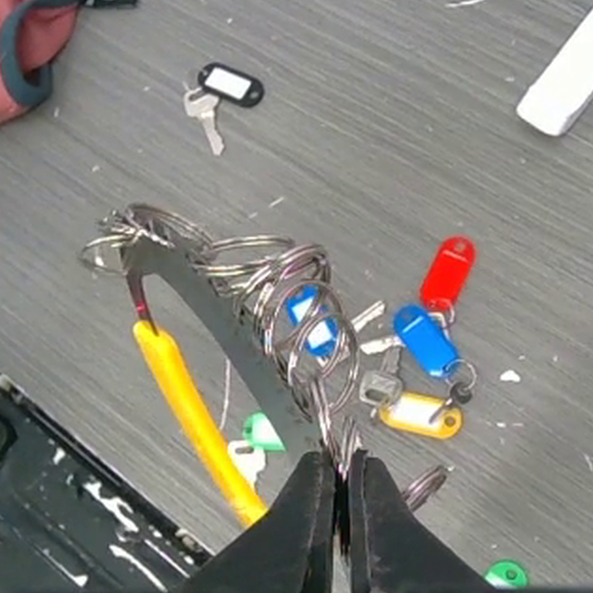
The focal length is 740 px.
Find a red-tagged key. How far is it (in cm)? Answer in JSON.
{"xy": [458, 253], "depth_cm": 43.8}
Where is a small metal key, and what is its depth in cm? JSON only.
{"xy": [202, 102], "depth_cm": 49.1}
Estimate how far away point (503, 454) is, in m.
0.420
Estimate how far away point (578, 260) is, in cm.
42.6
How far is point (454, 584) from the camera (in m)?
0.082
